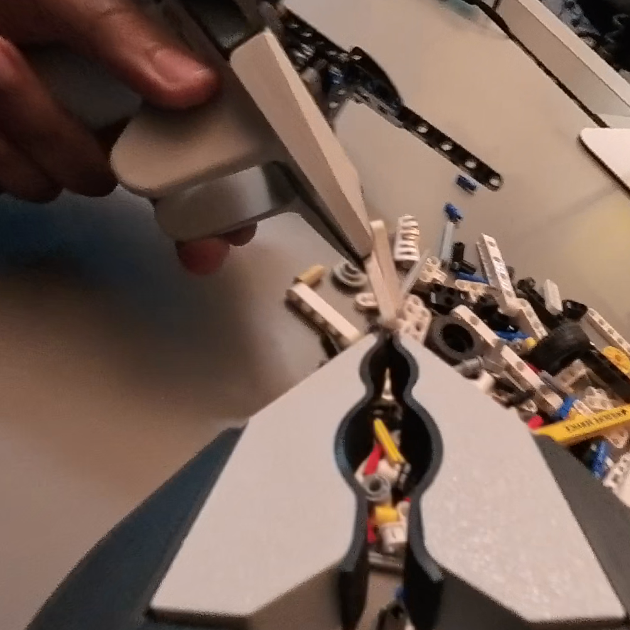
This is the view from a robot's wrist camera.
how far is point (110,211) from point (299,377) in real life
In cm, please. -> 11.3 cm
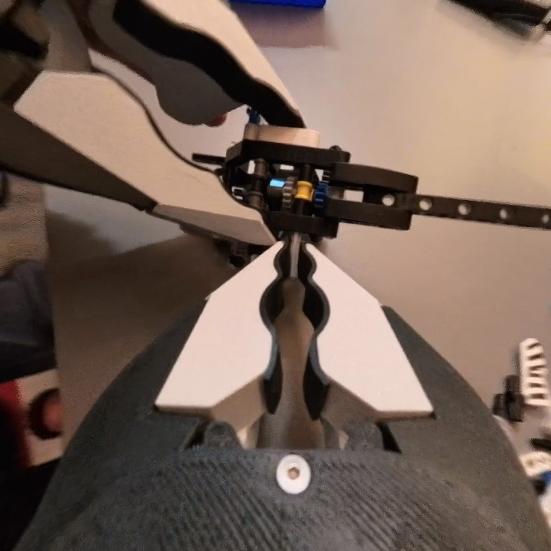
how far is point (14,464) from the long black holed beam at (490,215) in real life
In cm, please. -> 27.4 cm
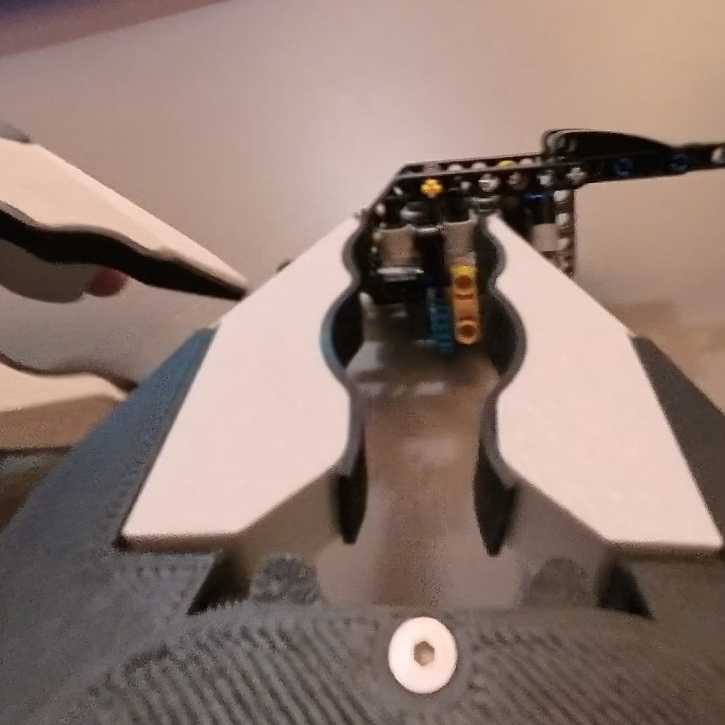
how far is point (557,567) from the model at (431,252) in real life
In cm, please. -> 10.4 cm
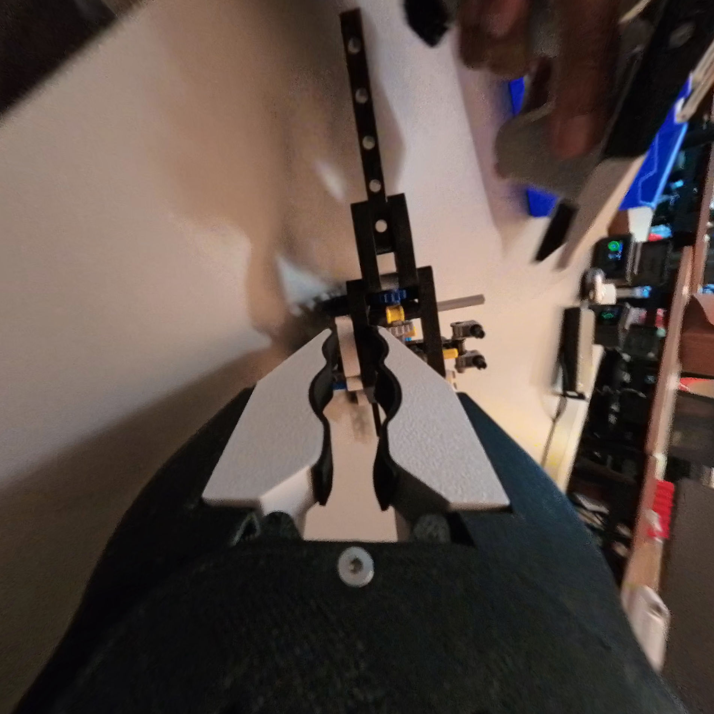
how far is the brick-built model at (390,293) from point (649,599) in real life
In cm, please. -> 39.2 cm
